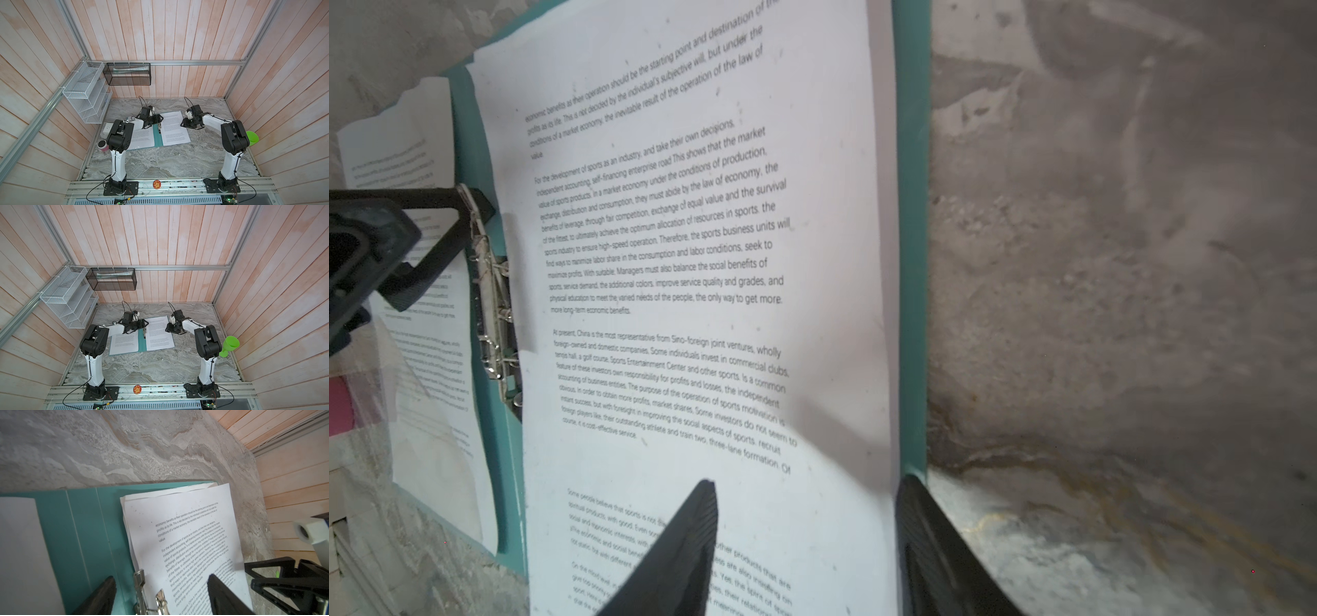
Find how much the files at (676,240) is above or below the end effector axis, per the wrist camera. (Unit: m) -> 0.048 m up
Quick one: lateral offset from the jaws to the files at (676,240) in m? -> 0.045 m left
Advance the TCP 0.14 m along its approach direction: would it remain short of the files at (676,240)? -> no
